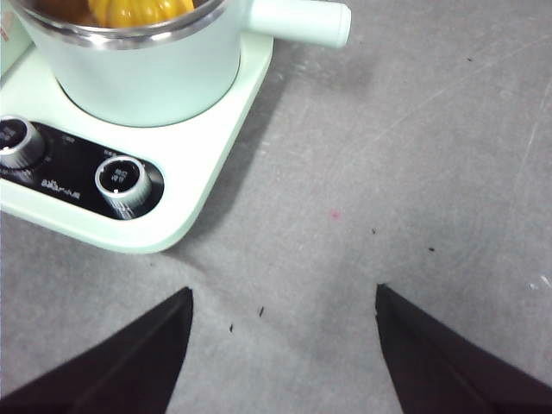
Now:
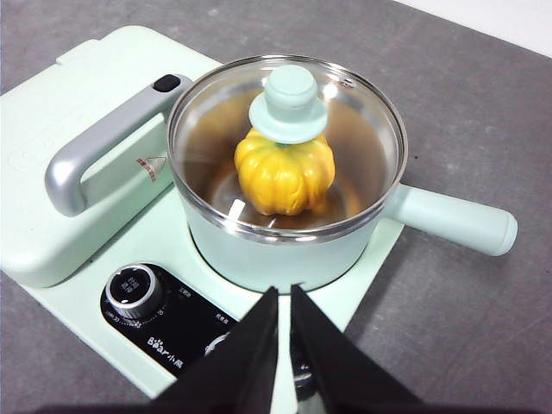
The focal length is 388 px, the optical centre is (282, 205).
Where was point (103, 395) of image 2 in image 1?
[18, 253]
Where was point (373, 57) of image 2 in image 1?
out of view
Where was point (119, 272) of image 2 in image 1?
out of view
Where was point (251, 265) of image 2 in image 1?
[120, 89]
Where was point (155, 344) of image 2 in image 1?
[49, 184]
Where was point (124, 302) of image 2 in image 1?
[5, 149]
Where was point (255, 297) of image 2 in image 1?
[139, 132]
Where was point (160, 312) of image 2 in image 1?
[48, 159]
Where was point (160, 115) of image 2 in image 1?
out of view
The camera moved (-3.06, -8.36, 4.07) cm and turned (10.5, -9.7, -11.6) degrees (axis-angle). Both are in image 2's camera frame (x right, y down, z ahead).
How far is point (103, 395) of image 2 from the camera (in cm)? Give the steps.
In image 1: (18, 253)
Lens distortion: small
With the camera's turn undone = (18, 253) rotated by (-10.5, 9.7, 11.6) degrees = (89, 274)
Disparity in y = 274 - 395 = -121 px
Pixels from centre = 274 - 205 = 69 px
Depth = (focal length * move down - pixels from centre * move ahead) / disparity = (388 * (-8.36) - 69 * 4.07) / (-121) = (-3243.68 - 280.83) / (-121) = -3524.51 / (-121) = 29.1 cm
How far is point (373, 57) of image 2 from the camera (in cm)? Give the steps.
In image 1: out of view, so can't triangulate
Depth by eye: about 53.8 cm
